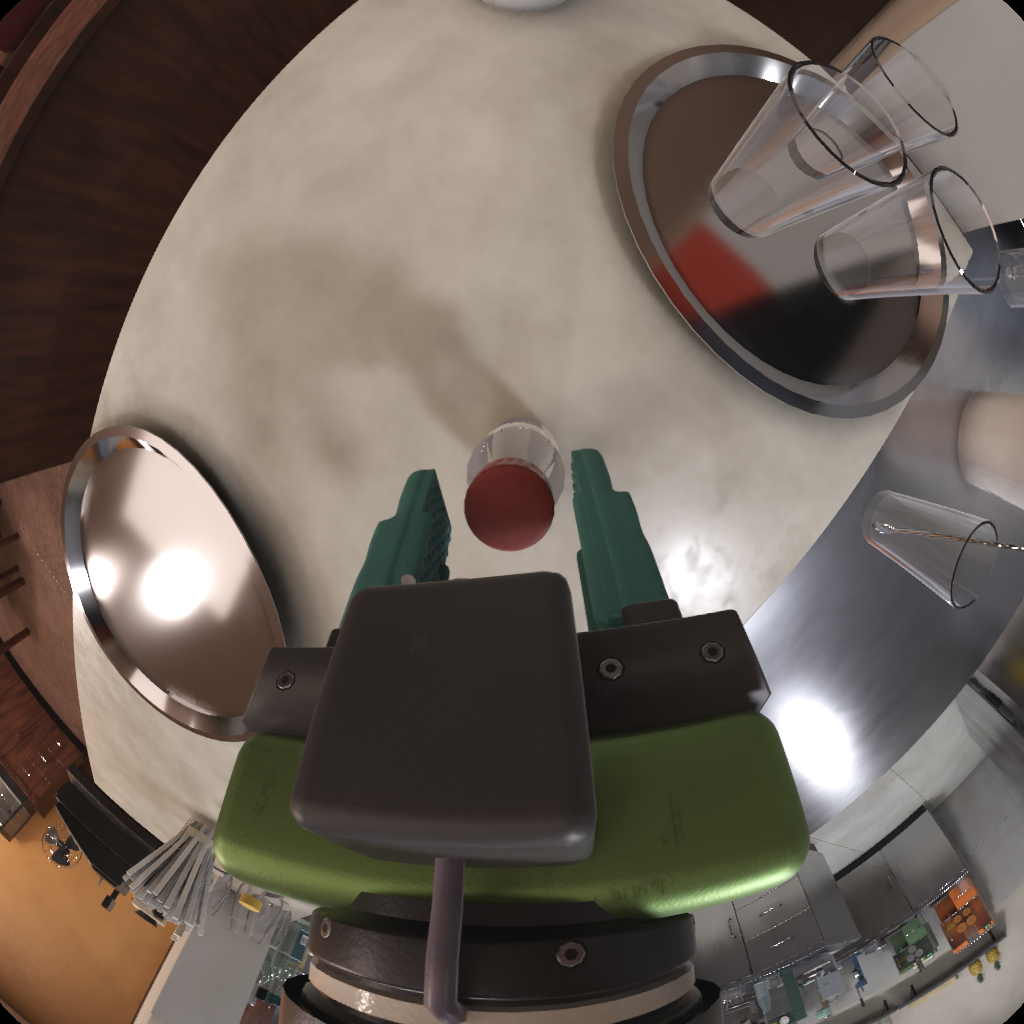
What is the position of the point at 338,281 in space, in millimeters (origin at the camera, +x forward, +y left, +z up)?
(258, 124, 165)

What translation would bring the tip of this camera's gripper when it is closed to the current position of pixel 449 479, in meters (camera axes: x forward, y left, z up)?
(0.137, 0.042, 0.015)

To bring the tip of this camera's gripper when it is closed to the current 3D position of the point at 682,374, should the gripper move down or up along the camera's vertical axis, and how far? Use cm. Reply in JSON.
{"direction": "up", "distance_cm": 8.6}

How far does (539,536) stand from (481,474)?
0.099 ft

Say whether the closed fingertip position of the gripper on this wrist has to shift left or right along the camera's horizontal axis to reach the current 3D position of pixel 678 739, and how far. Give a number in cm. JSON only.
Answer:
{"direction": "right", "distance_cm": 2.6}

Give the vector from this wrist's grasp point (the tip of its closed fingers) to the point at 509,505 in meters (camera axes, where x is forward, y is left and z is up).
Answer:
(-0.009, -0.001, -0.006)

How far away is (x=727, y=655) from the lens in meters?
0.063

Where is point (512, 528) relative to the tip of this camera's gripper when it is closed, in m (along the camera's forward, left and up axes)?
(-0.007, -0.002, -0.014)

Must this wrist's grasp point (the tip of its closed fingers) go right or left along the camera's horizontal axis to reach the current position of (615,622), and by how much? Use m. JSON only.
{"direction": "right", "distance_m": 0.024}

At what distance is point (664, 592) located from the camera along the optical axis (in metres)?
0.089

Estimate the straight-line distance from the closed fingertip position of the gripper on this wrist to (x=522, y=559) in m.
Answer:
0.157

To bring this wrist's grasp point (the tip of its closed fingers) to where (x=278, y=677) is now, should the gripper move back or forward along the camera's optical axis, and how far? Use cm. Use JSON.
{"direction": "back", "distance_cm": 8.6}

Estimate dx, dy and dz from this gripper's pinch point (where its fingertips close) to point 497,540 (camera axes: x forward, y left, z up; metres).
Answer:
(-0.005, 0.004, -0.018)

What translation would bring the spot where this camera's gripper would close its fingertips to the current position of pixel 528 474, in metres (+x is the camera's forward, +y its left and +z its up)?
(-0.012, -0.007, 0.005)

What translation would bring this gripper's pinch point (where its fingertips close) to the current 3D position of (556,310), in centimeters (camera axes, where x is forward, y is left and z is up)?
(10.1, -3.1, 12.5)

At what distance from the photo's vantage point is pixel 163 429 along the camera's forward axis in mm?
294

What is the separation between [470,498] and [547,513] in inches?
1.08

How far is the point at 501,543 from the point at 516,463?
0.029 m

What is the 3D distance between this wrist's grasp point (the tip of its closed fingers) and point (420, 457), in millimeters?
150

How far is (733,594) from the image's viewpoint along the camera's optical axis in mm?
309
